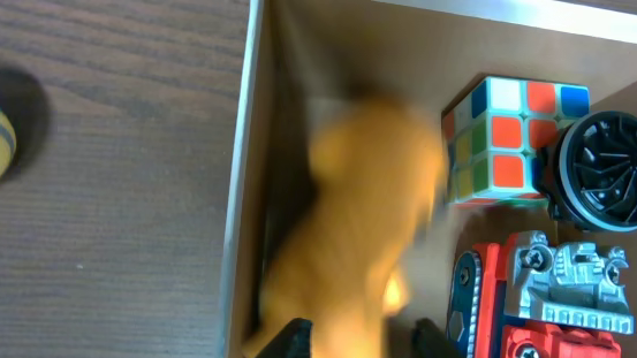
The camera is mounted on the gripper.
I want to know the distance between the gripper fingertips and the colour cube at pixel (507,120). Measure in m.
0.133 m.
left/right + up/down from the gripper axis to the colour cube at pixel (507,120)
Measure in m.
0.072 m to the right; 0.032 m up.
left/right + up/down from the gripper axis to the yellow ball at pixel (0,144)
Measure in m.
0.156 m to the left; 0.025 m up.
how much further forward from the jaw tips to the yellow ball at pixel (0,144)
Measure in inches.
3.5 in.
